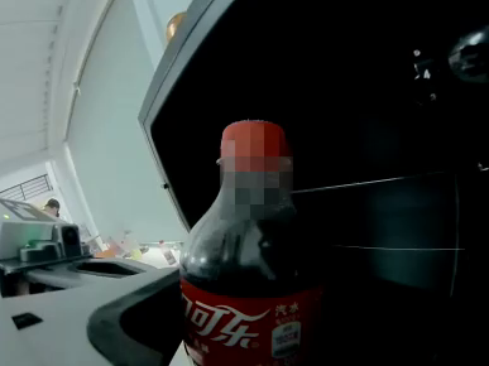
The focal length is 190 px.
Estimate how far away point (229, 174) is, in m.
0.077
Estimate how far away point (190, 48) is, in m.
0.125
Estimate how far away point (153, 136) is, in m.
0.230
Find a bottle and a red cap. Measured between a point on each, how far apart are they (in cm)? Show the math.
Bottle: at (250, 306), depth ≈ 5.7 cm
Red cap: at (253, 139), depth ≈ 7.6 cm
Difference in the image plane ≈ 5.9 cm
Depth difference = 7.6 - 5.7 = 1.9 cm
Distance = sqrt(difference in the image plane^2 + depth difference^2) = sqrt(5.9^2 + 1.9^2) = 6.2 cm
